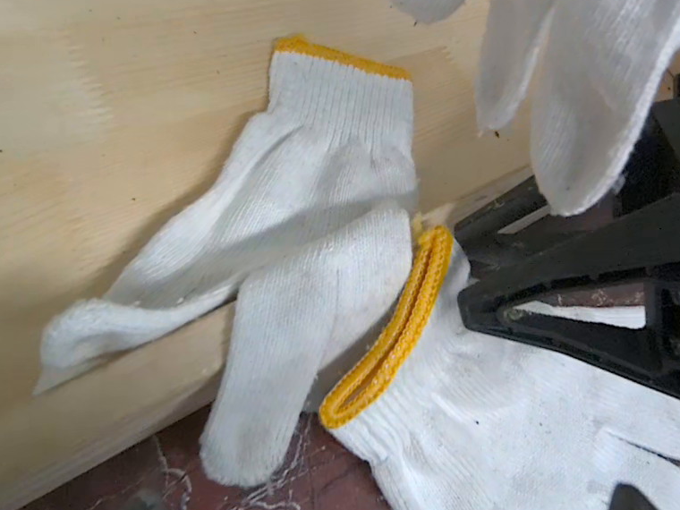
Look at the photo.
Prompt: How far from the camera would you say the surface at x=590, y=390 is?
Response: ~280 mm

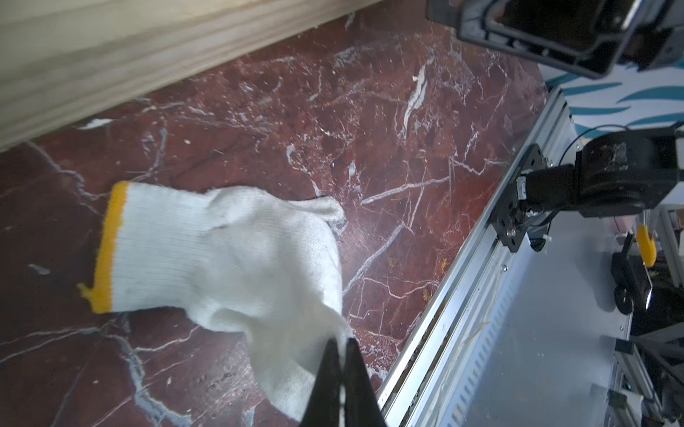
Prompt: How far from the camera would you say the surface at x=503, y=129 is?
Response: ~393 mm

